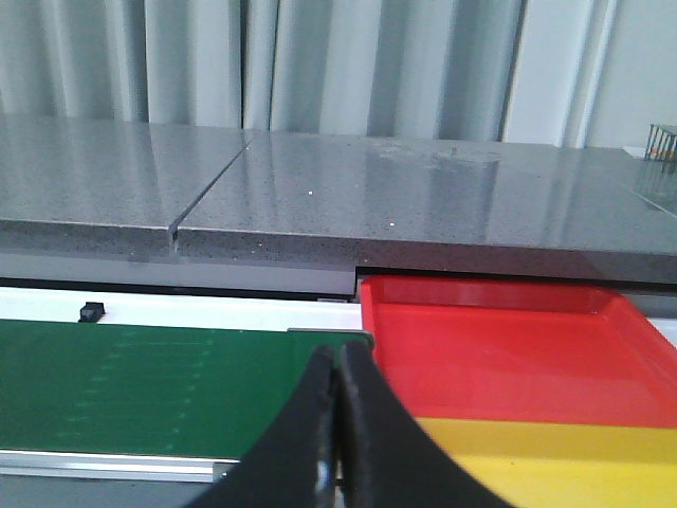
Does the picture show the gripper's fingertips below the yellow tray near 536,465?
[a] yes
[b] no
b
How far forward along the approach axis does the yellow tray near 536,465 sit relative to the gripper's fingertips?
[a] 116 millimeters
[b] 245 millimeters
b
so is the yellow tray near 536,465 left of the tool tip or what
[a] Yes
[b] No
b
